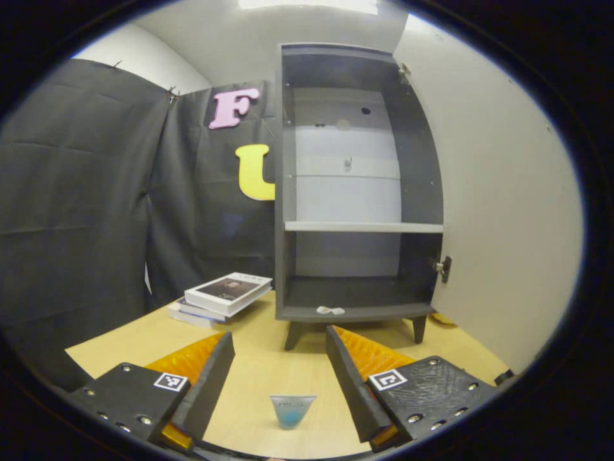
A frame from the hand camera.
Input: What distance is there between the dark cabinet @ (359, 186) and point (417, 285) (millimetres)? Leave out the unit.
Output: 155
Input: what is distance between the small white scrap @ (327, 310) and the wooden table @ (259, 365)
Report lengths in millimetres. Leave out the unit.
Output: 84
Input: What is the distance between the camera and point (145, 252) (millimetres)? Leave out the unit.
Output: 313
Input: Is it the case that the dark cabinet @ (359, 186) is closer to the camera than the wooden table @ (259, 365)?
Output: no
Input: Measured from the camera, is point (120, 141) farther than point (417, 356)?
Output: yes
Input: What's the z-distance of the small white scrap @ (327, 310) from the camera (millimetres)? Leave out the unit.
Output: 160
